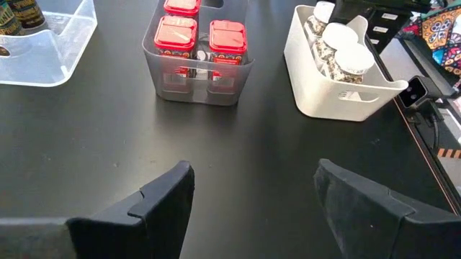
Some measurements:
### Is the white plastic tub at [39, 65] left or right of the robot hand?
Left

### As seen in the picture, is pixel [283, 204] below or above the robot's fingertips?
Below

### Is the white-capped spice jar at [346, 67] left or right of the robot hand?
Right

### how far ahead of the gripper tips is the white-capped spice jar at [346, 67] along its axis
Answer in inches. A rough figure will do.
8 inches

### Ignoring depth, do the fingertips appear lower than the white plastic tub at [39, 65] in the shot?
Yes

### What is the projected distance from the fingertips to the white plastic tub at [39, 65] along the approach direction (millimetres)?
202 millimetres

